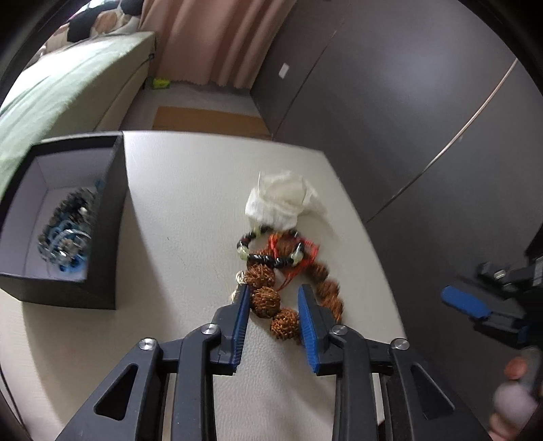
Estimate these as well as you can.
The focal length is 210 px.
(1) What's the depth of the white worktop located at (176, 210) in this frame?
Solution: The white worktop located at (176, 210) appears at a camera distance of 16.8 centimeters.
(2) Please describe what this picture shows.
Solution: The picture shows a gripper with blue-tipped jaws reaching over a white surface towards a small pile of beaded jewellery, with an open box to the left and a bed and curtain in the background.
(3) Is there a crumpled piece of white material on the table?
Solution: Yes, a crumpled piece of white material is lying on the table.
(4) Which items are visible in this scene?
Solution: The visible items include a white table, a dark open box holding beaded jewellery, strings of brown beads, a dark bracelet with red thread, a crumpled white item, a bed, a curtain and black gripper jaws with blue tips.
